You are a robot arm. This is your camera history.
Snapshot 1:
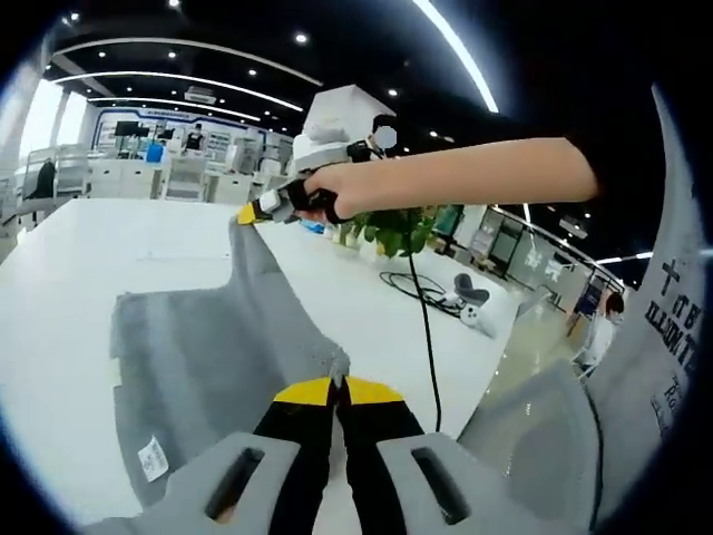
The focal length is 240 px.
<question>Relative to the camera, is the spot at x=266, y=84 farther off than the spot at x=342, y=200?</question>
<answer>Yes.</answer>
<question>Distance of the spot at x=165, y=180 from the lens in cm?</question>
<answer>189.4 cm.</answer>
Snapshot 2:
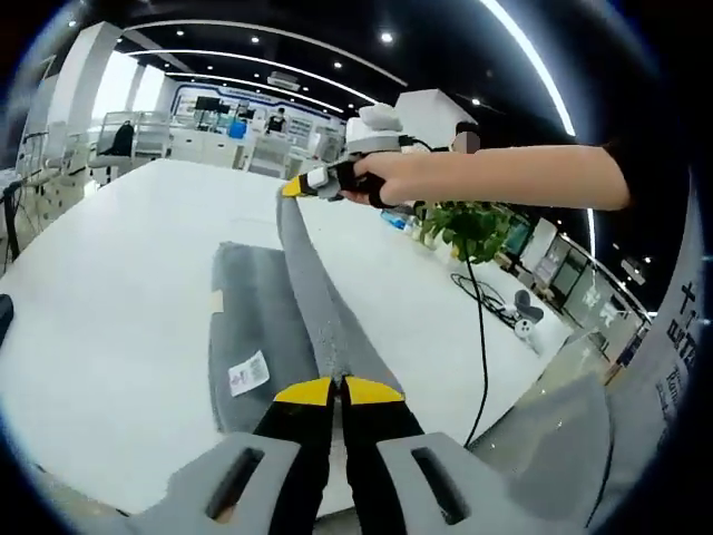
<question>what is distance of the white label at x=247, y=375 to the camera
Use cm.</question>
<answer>20.6 cm.</answer>
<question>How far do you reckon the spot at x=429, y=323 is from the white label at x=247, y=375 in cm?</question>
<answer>34.8 cm.</answer>
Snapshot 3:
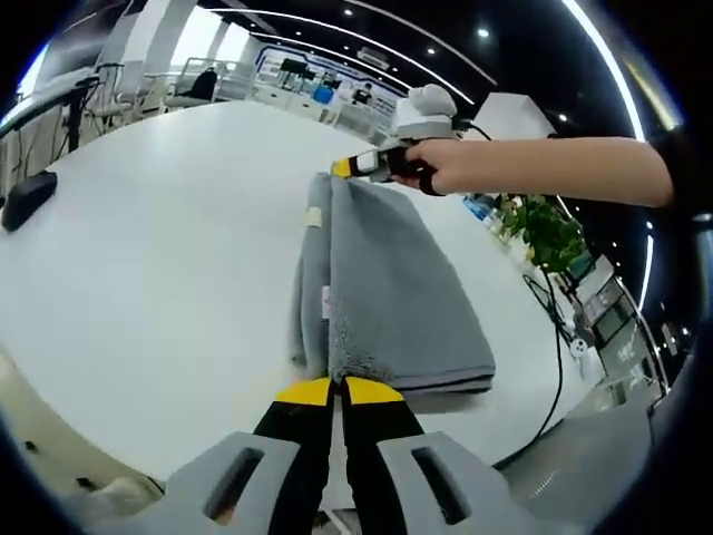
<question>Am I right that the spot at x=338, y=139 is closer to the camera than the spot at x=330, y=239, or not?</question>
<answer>No.</answer>
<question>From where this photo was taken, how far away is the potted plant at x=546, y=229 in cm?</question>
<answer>58.7 cm.</answer>
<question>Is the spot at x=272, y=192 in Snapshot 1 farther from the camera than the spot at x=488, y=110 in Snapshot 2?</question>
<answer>No.</answer>
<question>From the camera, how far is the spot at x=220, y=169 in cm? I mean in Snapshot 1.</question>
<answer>243.3 cm.</answer>
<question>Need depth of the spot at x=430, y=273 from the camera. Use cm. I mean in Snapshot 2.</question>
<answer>69.9 cm.</answer>
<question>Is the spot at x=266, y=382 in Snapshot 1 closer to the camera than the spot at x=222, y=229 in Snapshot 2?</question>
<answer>Yes.</answer>
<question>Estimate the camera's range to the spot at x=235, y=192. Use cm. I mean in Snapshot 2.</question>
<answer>66.3 cm.</answer>
